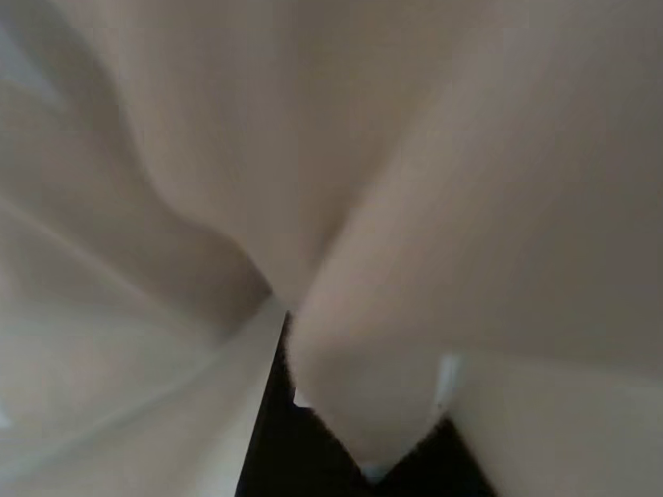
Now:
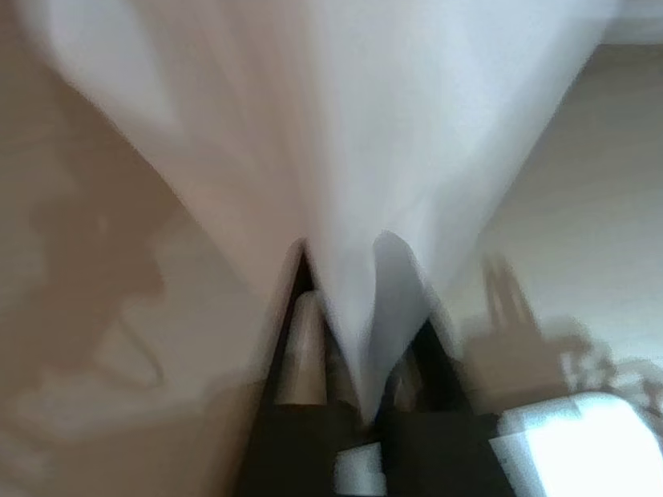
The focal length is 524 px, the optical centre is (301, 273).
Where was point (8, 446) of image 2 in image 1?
out of view
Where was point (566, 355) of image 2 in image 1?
out of view
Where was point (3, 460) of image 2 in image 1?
out of view
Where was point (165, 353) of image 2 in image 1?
out of view
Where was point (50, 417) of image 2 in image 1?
out of view
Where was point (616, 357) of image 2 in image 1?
out of view
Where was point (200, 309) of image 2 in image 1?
out of view
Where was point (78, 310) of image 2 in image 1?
out of view
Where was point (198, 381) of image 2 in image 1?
out of view
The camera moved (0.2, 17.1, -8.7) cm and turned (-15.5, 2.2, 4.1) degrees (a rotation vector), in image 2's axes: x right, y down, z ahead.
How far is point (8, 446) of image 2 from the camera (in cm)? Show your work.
Match in image 1: out of view, so can't triangulate
Depth by eye: about 63.0 cm
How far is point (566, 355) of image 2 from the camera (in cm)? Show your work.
Match in image 1: out of view, so can't triangulate
Depth by eye: about 60.6 cm
